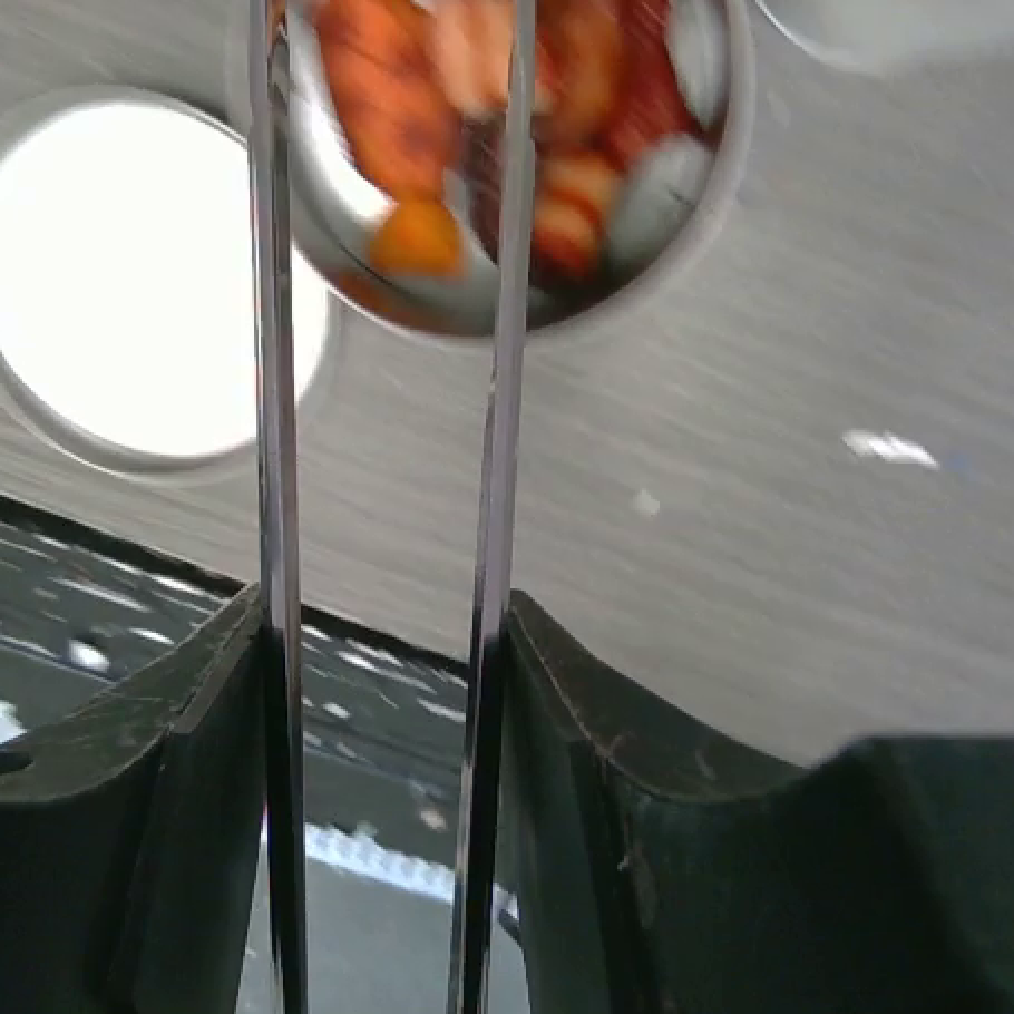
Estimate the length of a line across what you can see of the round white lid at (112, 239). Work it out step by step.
Physical size ≈ 12.7 cm
Edge pixels: (112, 99), (112, 444)
Size in the image = 444 - 99 = 345 px
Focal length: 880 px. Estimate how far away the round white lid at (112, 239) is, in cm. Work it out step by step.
Distance = focal length · physical size / size in the image = 880 · 12.7 / 345 = 32.4 cm
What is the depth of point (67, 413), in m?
0.34
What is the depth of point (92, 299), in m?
0.33
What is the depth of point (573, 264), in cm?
27.7
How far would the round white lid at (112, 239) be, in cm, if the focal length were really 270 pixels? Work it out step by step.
Distance = focal length · physical size / size in the image = 270 · 12.7 / 345 = 9.9 cm
